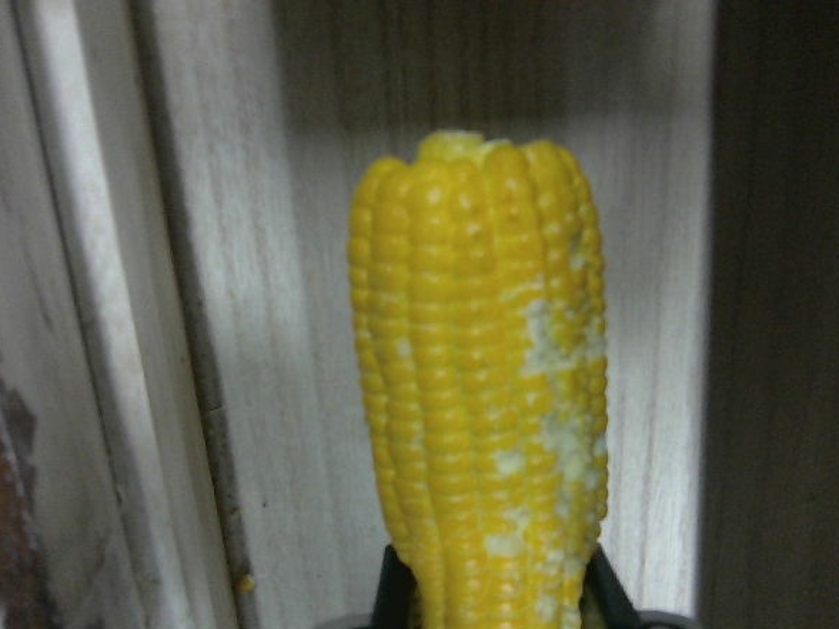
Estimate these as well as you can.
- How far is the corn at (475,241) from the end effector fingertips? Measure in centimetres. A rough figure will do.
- The corn at (475,241) is 9 cm away.
